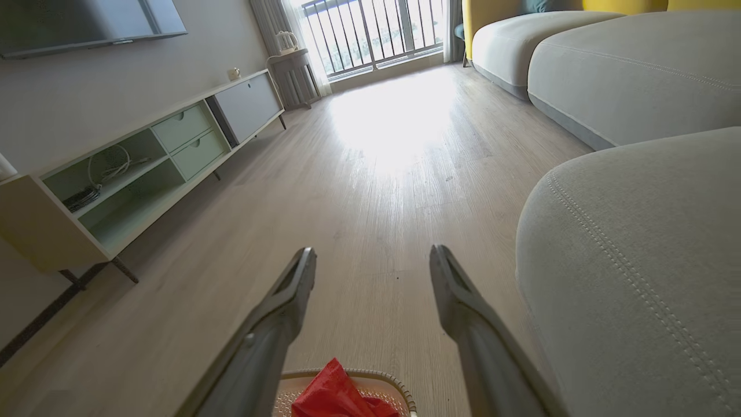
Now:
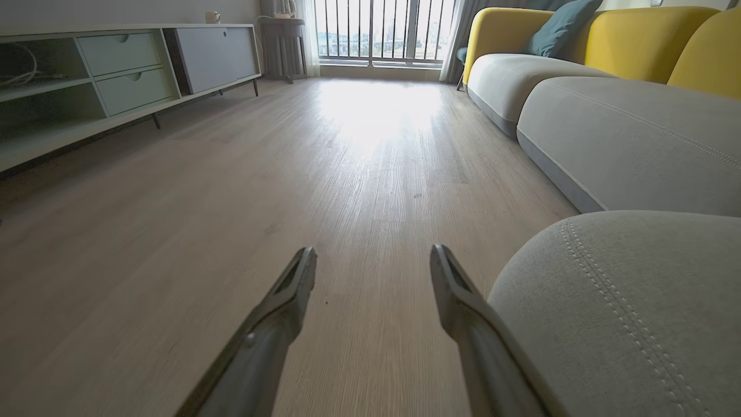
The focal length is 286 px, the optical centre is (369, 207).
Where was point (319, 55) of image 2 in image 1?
[327, 74]
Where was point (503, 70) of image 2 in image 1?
[502, 41]
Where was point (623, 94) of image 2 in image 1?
[613, 38]
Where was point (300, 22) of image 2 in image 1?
[303, 51]
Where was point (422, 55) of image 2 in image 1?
[421, 41]
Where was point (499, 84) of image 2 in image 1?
[502, 55]
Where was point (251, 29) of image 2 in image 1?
[267, 73]
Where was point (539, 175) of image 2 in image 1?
[558, 130]
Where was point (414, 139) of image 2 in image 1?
[435, 128]
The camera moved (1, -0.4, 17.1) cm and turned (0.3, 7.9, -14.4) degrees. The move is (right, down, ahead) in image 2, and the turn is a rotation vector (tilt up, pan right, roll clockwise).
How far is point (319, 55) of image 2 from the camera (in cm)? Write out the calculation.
In image 1: (327, 74)
Lens distortion: small
Without the rotation = (327, 74) rotated by (-0.3, -7.9, 14.4) degrees = (322, 62)
Disparity in y = 62 - 55 = 7 px, too small to triangulate
Depth by eye ≈ 334.3 cm
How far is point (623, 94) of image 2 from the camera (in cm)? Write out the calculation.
In image 1: (613, 38)
Lens distortion: too large to triangulate
Depth by eye ≈ 83.7 cm
